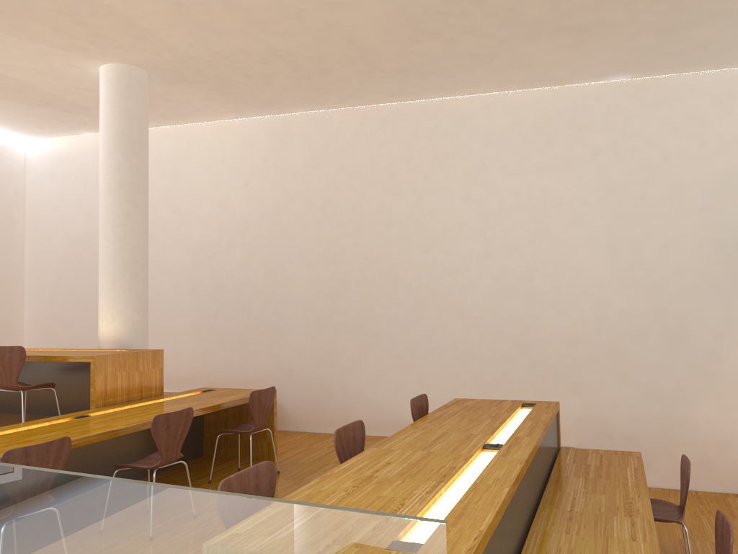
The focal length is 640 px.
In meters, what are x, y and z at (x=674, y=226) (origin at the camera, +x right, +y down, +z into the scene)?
(2.70, -0.44, 5.64)

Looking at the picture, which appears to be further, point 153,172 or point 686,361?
point 153,172

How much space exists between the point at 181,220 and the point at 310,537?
6357mm

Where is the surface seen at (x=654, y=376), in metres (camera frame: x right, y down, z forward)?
(2.52, 0.88, 5.64)

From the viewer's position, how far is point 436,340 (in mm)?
6363

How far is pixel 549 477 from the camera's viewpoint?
3.70 m

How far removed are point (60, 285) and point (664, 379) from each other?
7052 mm

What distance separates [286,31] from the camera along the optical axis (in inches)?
201

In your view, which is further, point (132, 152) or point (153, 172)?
point (153, 172)

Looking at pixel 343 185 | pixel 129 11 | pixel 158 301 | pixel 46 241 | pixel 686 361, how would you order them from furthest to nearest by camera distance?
pixel 46 241 > pixel 158 301 > pixel 343 185 > pixel 686 361 > pixel 129 11

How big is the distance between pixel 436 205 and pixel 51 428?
4.01 m

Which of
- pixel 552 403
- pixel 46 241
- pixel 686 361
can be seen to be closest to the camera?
pixel 552 403

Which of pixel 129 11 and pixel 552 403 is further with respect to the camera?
pixel 129 11

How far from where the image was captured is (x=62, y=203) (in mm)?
8198

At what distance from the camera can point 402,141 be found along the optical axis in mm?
6586

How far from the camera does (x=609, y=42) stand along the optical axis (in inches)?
202

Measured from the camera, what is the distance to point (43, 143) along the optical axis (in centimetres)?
837

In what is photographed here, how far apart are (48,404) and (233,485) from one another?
426cm

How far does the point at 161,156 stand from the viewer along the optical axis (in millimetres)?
7668

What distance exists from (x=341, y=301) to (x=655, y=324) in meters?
3.04

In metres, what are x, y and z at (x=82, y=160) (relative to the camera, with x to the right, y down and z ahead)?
(-3.63, -1.48, 8.11)

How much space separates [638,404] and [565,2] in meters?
3.43

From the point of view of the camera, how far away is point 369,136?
672 centimetres
